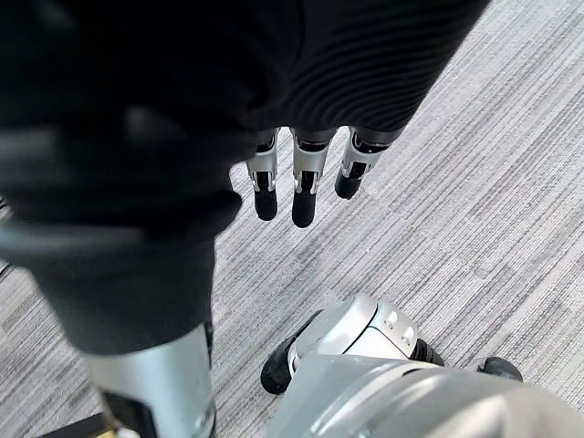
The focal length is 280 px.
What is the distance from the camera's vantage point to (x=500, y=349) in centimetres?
44.9

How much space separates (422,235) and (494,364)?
233 mm

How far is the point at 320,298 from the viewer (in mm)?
516

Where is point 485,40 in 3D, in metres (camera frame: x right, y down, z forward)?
(0.422, -0.394, 0.567)

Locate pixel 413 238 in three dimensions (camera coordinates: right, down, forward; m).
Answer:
(0.241, 0.018, 0.511)

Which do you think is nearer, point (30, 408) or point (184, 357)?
point (184, 357)

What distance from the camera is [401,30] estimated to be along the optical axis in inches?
2.08

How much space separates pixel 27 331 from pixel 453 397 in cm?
83.5

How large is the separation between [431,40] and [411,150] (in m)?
0.557

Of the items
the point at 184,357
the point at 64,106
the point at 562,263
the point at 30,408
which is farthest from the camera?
the point at 30,408

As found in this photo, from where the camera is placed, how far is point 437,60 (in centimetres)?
6.4

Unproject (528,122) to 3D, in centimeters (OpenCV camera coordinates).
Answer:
(46.5, -20.2, 51.6)

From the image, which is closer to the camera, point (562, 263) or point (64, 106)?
point (64, 106)

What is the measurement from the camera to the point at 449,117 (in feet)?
1.800

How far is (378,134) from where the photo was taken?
0.350 ft

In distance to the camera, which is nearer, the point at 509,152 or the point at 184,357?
the point at 184,357

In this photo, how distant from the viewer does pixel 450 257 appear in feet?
1.616

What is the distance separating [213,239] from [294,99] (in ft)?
0.131

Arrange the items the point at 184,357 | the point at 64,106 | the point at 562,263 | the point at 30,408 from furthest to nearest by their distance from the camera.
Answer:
the point at 30,408 > the point at 562,263 > the point at 184,357 > the point at 64,106

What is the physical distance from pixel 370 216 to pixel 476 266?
7.93 inches

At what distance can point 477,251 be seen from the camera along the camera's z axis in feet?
1.600

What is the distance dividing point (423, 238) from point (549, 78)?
0.408 m

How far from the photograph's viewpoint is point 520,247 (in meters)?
0.475
